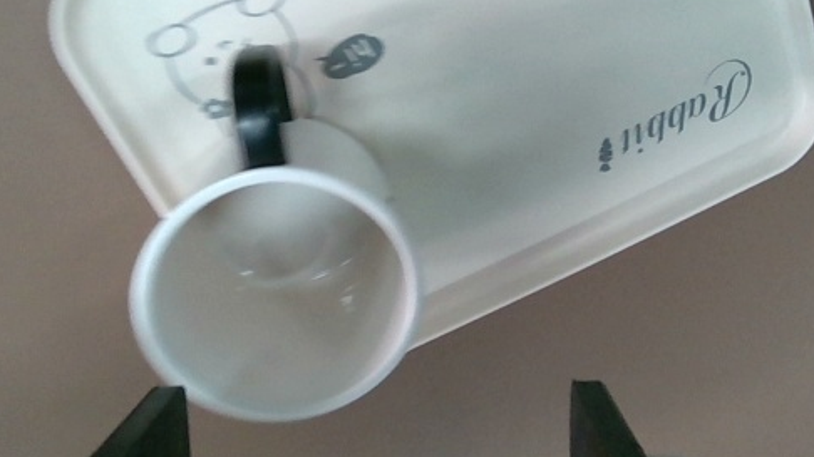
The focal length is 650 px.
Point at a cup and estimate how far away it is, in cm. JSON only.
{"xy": [275, 297], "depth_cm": 29.8}
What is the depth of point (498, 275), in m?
0.327
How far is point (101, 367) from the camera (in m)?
0.309
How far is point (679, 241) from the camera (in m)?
0.340
